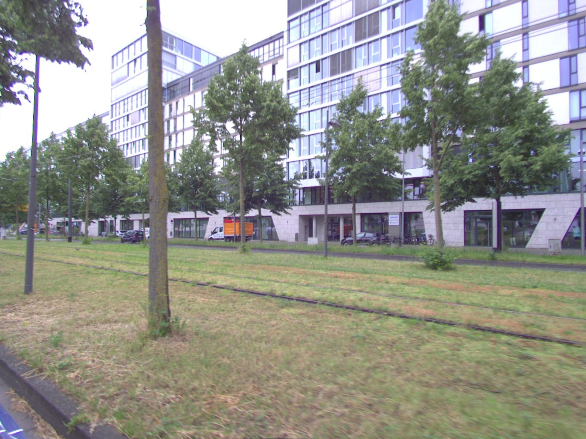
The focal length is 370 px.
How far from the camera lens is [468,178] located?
22.6 meters

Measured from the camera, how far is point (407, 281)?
30.3 feet

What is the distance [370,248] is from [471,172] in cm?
752

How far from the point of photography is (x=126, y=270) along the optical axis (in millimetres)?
11441

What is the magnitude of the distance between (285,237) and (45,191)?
93.2 ft

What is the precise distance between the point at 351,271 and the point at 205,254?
9.90 m

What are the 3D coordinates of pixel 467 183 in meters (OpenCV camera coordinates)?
(10.98, -2.21, 23.68)

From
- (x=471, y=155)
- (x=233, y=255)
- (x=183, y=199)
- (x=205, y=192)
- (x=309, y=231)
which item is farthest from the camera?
(x=309, y=231)

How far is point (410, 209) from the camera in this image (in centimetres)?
3925

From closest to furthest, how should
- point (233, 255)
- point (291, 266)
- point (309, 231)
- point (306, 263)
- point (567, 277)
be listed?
point (567, 277)
point (291, 266)
point (306, 263)
point (233, 255)
point (309, 231)

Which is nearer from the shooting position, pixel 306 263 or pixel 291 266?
pixel 291 266

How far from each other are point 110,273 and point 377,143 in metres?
21.3

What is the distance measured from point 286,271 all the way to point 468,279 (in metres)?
4.90

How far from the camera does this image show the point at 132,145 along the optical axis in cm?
7235

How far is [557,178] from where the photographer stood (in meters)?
19.7

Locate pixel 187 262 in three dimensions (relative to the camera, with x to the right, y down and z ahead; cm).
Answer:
(-400, 158, 1367)

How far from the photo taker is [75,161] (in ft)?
98.2

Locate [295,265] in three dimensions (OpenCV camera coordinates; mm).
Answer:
(92, 1604, 13273)

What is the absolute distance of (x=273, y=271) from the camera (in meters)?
10.8

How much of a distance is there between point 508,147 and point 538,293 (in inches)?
756

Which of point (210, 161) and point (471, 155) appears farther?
point (210, 161)

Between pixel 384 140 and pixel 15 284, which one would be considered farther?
pixel 384 140

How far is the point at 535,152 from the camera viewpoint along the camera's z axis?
21.8m
